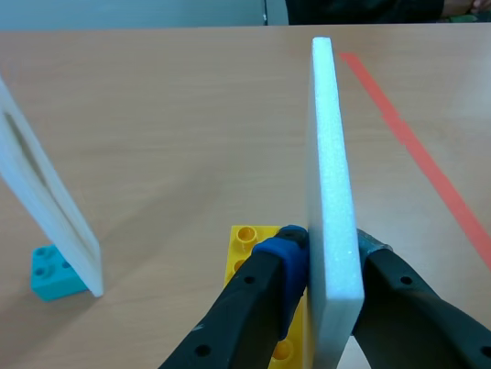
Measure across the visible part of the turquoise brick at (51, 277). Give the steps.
True span ≈ 3.5 cm
Opposite edges: (32, 253), (66, 296)
Span in the image = √((66 − 32)² + (296 − 253)²) = 55 px
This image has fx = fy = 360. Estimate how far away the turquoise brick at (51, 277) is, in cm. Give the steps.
Depth = focal length × true span ÷ span in the image = 360 × 3.5 ÷ 55 = 22.9 cm
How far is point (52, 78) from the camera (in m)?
0.400
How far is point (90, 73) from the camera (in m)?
0.412
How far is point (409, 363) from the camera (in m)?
0.082
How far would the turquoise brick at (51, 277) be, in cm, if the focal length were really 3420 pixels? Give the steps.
Depth = focal length × true span ÷ span in the image = 3420 × 3.5 ÷ 55 = 217.6 cm
